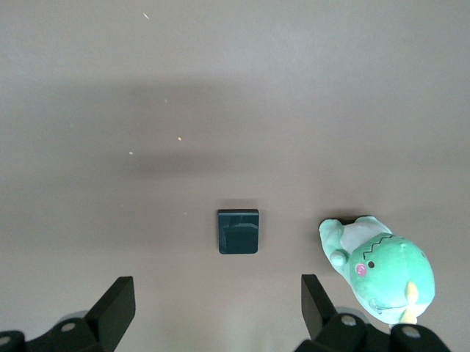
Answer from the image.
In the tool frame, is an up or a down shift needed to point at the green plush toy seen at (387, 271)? down
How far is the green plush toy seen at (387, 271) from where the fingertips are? 11.1 inches
